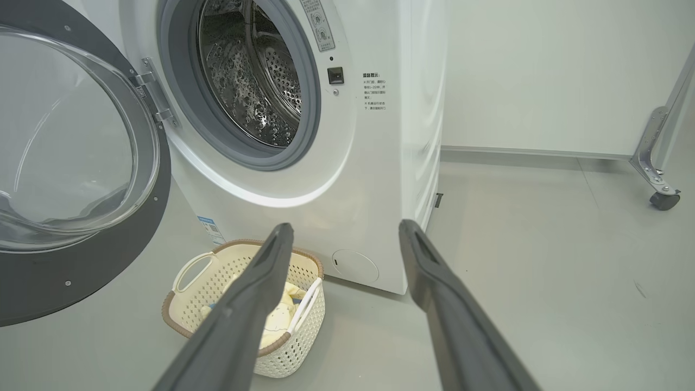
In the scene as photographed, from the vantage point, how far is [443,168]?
3.398 feet

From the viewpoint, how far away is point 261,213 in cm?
60.5

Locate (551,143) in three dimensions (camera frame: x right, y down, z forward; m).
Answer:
(0.678, -0.172, 0.880)

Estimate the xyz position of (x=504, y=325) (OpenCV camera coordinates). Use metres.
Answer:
(0.308, 0.253, 0.521)

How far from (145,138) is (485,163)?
1.058m

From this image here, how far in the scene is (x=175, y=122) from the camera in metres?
0.563

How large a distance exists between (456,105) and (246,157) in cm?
72.2

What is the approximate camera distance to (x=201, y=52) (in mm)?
528

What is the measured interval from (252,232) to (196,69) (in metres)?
0.375

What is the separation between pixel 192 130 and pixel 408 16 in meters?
0.476

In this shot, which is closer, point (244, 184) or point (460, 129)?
point (244, 184)

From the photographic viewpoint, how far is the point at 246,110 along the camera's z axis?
656mm

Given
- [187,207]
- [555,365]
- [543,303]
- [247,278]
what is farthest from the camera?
[187,207]

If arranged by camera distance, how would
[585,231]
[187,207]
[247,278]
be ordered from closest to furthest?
[247,278] < [585,231] < [187,207]

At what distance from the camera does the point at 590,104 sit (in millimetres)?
782

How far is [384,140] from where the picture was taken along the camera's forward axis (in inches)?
14.91

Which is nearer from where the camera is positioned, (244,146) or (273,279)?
(273,279)

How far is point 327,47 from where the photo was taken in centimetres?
35.2

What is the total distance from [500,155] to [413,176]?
0.803 metres

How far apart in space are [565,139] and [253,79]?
97.0cm

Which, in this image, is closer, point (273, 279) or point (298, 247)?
point (273, 279)

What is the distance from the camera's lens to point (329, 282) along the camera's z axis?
660 mm

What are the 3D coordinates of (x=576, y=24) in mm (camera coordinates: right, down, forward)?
(616, -458, 692)
